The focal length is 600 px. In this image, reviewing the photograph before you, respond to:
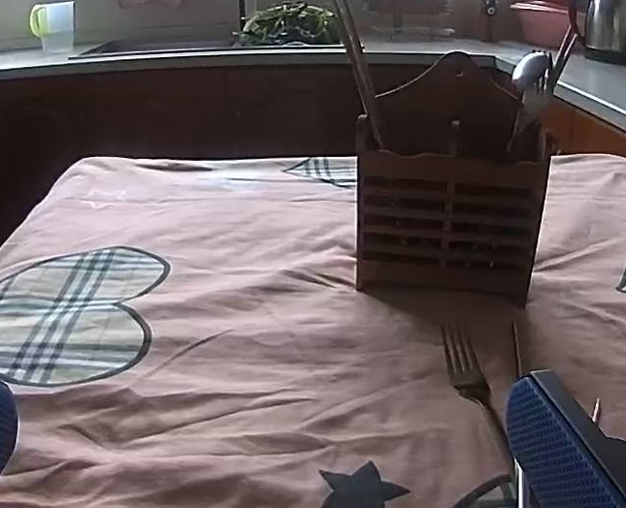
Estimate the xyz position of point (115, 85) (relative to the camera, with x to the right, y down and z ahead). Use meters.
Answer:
(-0.514, -0.437, 1.461)

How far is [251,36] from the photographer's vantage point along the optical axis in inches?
65.72

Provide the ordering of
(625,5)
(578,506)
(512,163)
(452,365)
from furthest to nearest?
(625,5) > (512,163) > (452,365) > (578,506)

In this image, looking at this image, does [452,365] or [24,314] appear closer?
[452,365]

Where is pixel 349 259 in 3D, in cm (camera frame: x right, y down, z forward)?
(3.2, 0.5, 52.9)

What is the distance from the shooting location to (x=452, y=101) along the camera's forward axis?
1.541 ft

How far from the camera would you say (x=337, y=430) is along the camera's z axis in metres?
0.332

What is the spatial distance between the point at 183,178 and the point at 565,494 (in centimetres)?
67.6

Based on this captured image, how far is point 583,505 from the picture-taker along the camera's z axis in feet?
0.258

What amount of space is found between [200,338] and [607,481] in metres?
0.354

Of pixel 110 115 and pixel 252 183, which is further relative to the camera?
pixel 110 115

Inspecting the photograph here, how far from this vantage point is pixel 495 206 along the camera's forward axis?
0.437 m

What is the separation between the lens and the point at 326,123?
1548 mm

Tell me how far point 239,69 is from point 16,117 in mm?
641

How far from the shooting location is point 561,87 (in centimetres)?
112.5

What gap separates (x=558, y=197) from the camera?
673 mm

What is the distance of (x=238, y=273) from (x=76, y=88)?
120.0 cm

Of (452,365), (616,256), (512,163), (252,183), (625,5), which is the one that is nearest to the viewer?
(452,365)

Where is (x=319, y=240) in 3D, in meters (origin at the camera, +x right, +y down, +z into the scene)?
(0.006, -0.012, 0.556)

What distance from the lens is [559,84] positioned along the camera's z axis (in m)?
1.127

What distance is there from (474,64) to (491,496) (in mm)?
331

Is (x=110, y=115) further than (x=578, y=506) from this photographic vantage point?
Yes

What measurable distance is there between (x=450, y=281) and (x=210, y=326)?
0.192 meters
